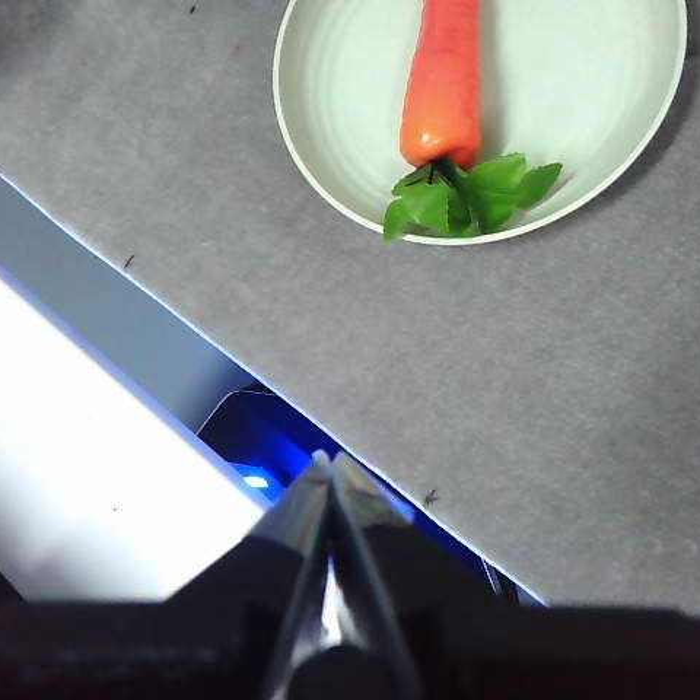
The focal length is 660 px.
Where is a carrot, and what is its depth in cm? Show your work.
Pixel: (442, 95)
Edges: (407, 84), (479, 84)
Span in the image = 479 − 407 = 72 px
Physical span ≈ 3.4 cm
Distance from the camera = focal length × physical span / span in the image = 660 × 3.4 / 72 = 31.2 cm
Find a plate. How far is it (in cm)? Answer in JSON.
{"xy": [581, 73], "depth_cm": 32.9}
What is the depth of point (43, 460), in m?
0.38
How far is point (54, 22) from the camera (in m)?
0.42
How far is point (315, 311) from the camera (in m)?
0.35
